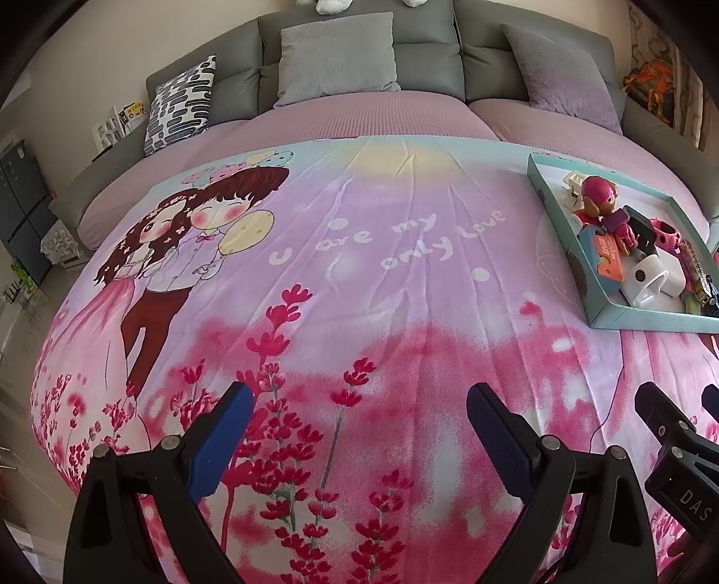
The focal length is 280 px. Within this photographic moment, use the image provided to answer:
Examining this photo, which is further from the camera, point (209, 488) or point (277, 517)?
point (277, 517)

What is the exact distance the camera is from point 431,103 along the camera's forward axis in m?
0.526

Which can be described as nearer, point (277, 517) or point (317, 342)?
point (277, 517)

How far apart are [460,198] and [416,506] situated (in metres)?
0.262

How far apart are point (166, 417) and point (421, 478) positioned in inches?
6.58

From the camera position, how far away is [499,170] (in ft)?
0.913

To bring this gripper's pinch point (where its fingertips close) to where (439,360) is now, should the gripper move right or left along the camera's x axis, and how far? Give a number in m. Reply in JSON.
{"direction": "right", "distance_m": 0.047}

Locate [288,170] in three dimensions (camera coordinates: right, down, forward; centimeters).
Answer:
(-9.4, -18.9, 33.3)

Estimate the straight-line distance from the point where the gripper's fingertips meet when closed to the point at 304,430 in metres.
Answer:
0.043

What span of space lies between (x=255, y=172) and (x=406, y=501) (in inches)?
16.24

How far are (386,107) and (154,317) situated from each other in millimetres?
618

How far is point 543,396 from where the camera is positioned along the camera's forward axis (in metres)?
0.127

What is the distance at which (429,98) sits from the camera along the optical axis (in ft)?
1.904

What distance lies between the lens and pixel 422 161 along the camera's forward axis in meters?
0.303

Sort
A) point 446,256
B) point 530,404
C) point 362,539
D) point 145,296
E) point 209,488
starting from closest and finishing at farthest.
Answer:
point 209,488, point 362,539, point 530,404, point 446,256, point 145,296

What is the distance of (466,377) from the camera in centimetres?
14.4

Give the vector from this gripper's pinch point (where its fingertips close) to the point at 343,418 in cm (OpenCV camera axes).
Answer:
(-0.8, 2.3, 0.9)

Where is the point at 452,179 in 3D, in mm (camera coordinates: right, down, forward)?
(105, -145, 273)

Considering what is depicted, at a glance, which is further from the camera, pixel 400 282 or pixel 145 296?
pixel 145 296

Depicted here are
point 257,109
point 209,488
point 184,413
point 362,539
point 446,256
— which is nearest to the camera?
point 209,488

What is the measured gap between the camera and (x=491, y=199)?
0.244 meters

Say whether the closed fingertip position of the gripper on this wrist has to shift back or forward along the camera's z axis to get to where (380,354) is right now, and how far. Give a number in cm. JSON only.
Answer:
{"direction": "forward", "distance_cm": 3.1}

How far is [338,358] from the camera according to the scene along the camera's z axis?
0.164 metres

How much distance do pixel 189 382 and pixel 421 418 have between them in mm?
154

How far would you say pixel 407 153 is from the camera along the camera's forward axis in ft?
1.052

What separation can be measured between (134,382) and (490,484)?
10.23 inches

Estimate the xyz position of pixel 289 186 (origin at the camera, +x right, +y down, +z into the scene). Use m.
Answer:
(-0.083, -0.148, 0.302)
